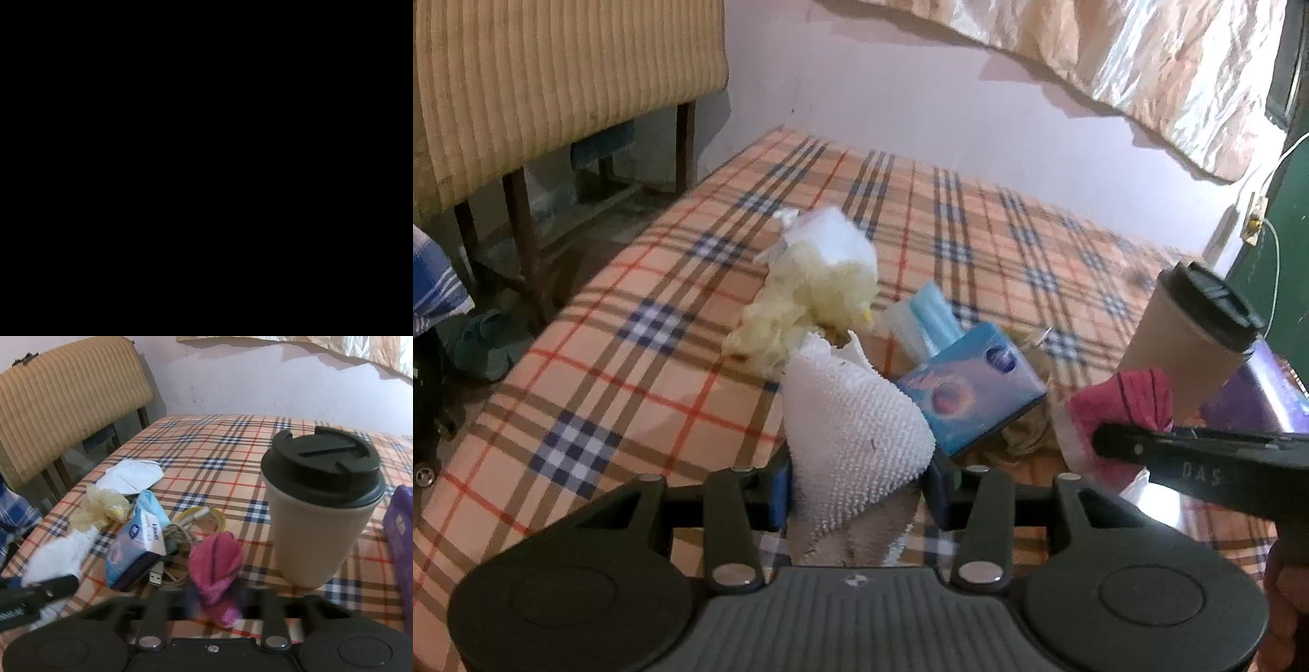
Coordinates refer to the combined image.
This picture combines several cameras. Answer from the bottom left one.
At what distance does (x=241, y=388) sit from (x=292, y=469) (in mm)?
951

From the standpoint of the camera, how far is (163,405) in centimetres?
110.6

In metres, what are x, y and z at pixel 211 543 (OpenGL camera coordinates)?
(0.003, -0.023, -0.123)

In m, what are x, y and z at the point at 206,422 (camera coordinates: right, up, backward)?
(-0.001, 0.207, -0.524)

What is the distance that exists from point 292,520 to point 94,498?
239 mm

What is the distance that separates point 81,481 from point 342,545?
438 mm

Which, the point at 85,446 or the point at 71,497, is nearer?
the point at 71,497

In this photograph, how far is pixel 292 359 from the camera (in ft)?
2.35

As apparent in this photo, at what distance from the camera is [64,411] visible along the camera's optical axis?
24.16 inches

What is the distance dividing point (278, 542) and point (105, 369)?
0.93 metres

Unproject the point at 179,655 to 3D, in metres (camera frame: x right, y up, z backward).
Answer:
(-0.008, -0.040, -0.048)

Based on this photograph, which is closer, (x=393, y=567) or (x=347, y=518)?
(x=347, y=518)

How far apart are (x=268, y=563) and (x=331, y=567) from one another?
0.07 metres

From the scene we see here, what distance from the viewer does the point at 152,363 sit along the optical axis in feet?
3.13

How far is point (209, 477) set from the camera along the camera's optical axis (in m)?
0.33

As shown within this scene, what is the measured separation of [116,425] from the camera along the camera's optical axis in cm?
126.7

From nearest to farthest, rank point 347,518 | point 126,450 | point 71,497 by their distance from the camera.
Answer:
point 347,518 < point 71,497 < point 126,450

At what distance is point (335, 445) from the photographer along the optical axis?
0.400ft

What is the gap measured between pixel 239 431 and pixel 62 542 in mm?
399

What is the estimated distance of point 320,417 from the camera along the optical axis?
82.6 cm

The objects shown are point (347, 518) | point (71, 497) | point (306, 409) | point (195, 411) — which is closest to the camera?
point (347, 518)

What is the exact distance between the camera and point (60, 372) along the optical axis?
0.55m
